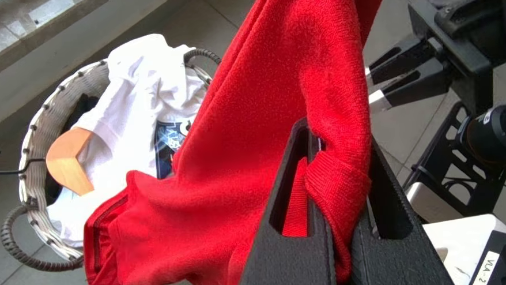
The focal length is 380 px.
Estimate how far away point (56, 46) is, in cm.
81.3
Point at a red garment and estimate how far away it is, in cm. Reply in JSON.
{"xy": [304, 53], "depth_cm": 13.5}
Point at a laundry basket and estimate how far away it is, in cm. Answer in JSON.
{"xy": [86, 82], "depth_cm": 67.9}
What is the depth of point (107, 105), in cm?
64.8
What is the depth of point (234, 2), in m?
1.22
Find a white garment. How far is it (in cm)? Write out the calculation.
Pixel: (155, 91)
Opposite edges: (72, 245), (171, 47)
Size in the image = sqrt((171 - 72)^2 + (245 - 47)^2) = 221 px
True size: about 37.4 cm
Depth = focal length * true size / size in the image = 380 * 37.4 / 221 = 64.3 cm
